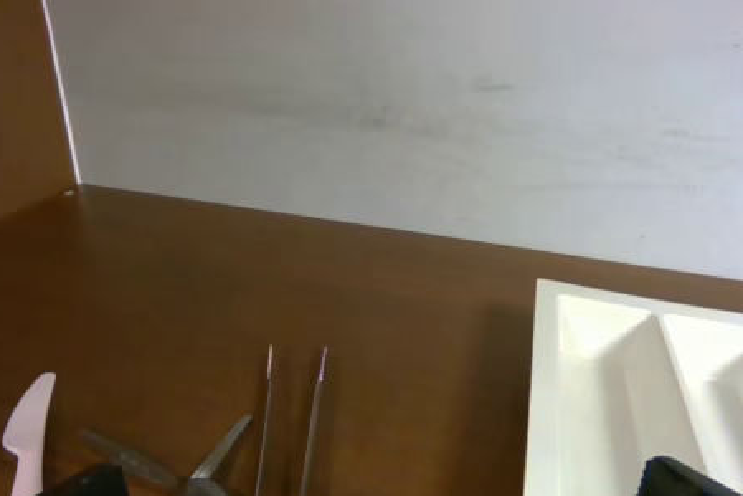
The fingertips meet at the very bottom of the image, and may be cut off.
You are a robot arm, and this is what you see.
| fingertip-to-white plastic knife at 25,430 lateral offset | Left 8.6 inches. |
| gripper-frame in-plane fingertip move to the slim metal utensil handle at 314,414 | Left 1.9 inches, down 6.0 inches. |
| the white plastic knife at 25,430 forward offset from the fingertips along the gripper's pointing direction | 7.2 inches. |
